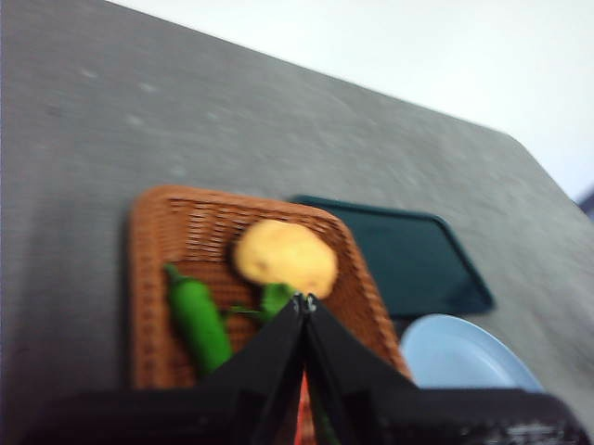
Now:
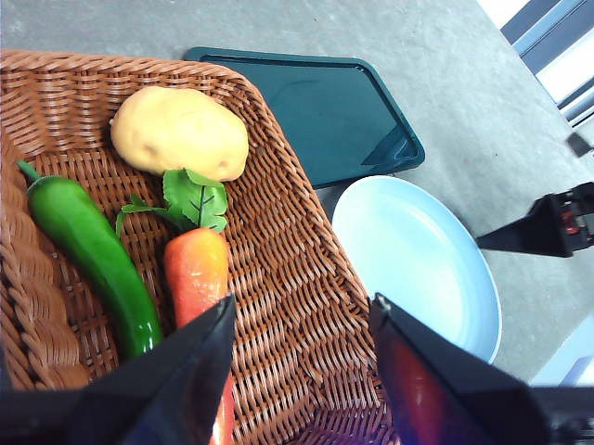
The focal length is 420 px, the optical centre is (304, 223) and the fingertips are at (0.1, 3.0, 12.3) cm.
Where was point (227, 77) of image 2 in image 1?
[324, 218]
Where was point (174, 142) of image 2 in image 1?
[279, 263]
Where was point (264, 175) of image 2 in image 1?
[346, 299]
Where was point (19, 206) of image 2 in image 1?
[163, 295]
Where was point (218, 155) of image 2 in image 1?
[310, 276]
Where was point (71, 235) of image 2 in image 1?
[193, 323]
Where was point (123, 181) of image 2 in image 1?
[232, 289]
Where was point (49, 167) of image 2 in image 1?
[182, 271]
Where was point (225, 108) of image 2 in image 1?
[321, 241]
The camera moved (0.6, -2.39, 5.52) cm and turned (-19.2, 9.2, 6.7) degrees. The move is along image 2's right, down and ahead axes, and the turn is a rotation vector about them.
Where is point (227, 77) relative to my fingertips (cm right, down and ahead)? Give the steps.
Match in image 1: (324, 218)
Lens distortion: small
With the camera's turn undone = (324, 218) rotated by (19.2, -9.2, -6.7) degrees = (245, 72)
Parallax in x = 245 - 227 = 18 px
Pixels from centre = 245 - 304 = -59 px
Depth = (focal length * move right - pixels from centre * move ahead) / parallax = (420 * 0.6 - (-59) * 5.52) / 18 = (252 - (-325.68)) / 18 = 577.68 / 18 = 32.1 cm
Right of the camera = (x - centre x) * depth / focal length = (227 - 304) * 32.1 / 420 = -5.9 cm
Down from the camera = (y - centre y) * depth / focal length = (77 - 223) * 32.1 / 420 = -11.2 cm
From the fingertips = (right, down, depth) - fingertips = (-5.9, -11.2, 32.1) - (0.1, 3.0, 12.3) = (-6.0, -14.2, 19.8) cm
Between the fingers? no
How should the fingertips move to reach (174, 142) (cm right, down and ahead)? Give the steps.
Match in image 1: (279, 263)
Lens distortion: small
With the camera's turn undone = (279, 263) rotated by (19.2, -9.2, -6.7) degrees = (205, 126)
Parallax in x = 205 - 174 = 31 px
Pixels from centre = 205 - 304 = -99 px
Depth = (focal length * move right - pixels from centre * move ahead) / parallax = (420 * 0.6 - (-99) * 5.52) / 31 = (252 - (-546.48)) / 31 = 798.48 / 31 = 25.8 cm
Right of the camera = (x - centre x) * depth / focal length = (174 - 304) * 25.8 / 420 = -8.0 cm
Down from the camera = (y - centre y) * depth / focal length = (142 - 223) * 25.8 / 420 = -5.0 cm
From the fingertips = (right, down, depth) - fingertips = (-8.0, -5.0, 25.8) - (0.1, 3.0, 12.3) = (-8.1, -8.0, 13.5) cm
Between the fingers? no
